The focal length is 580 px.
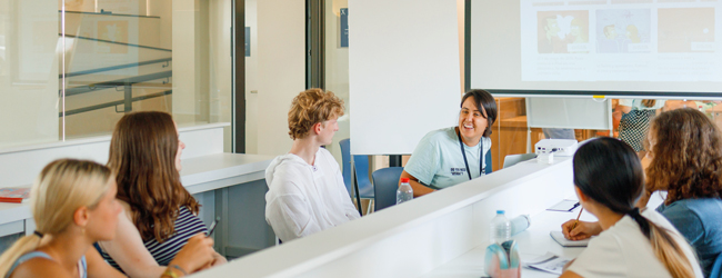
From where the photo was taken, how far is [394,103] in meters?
4.16

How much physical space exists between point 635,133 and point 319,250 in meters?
4.22

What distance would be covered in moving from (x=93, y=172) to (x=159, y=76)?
2.93 metres

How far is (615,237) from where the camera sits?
1.45m

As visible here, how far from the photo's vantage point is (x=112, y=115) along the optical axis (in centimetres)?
374

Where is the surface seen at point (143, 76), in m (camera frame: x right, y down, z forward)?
(-1.48, -0.43, 3.99)

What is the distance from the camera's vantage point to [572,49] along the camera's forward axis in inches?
166

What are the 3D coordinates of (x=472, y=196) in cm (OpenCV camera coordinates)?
(43, 22, 223)

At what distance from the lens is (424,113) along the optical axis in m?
4.16

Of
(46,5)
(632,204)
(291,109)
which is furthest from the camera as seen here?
(46,5)

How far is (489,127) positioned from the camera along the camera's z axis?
3.40 m

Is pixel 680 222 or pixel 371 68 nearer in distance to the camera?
pixel 680 222

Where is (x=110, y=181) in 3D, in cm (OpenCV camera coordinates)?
(-60, 10, 139)

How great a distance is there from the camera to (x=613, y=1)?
13.4ft

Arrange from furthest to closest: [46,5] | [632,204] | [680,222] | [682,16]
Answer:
[682,16] → [46,5] → [680,222] → [632,204]

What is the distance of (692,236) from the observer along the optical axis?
2.00 meters

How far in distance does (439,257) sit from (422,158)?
132cm

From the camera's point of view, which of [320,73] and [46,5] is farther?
[320,73]

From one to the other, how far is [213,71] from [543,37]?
2535 millimetres

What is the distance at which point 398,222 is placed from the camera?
5.81ft

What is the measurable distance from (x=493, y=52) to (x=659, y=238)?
3.14 meters

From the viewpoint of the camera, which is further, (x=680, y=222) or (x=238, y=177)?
(x=238, y=177)

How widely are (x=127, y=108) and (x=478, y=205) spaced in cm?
257
